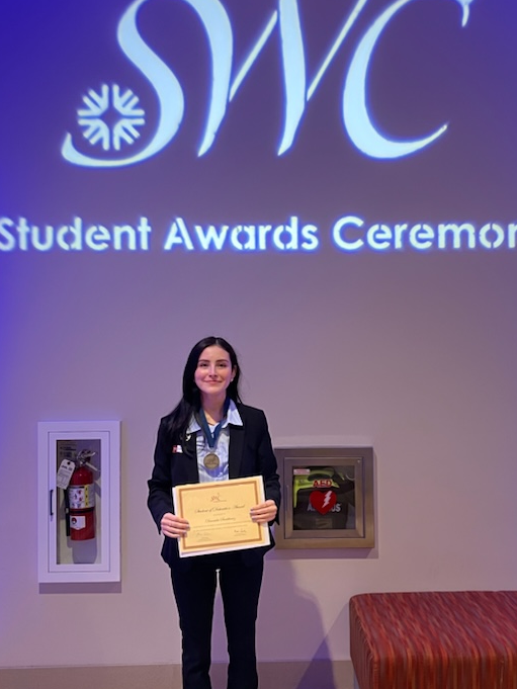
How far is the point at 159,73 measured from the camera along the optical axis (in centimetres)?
408

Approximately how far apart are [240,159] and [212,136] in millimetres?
178

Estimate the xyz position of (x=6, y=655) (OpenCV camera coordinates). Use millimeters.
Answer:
(-1226, 1512, 4015)

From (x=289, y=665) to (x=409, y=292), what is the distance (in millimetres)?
1923

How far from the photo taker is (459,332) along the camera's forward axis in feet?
13.3

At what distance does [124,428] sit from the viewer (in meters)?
4.05

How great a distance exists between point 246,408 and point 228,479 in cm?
29

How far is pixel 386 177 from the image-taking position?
13.3 feet

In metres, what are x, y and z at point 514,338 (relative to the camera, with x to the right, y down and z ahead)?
(1.27, -0.03, 4.05)

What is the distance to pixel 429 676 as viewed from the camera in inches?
124

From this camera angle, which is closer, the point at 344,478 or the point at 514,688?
the point at 514,688

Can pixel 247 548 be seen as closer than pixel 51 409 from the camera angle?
Yes

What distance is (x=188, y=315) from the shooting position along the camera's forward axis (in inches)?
160

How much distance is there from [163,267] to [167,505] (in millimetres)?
1354

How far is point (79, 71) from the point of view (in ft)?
13.4

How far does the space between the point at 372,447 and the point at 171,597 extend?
4.05 ft

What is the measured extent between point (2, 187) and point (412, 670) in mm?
2908

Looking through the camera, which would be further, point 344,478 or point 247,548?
point 344,478

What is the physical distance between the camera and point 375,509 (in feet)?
13.2

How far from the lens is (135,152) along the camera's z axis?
4.08 metres

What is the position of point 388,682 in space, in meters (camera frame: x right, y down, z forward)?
(0.50, 1.30, 3.14)
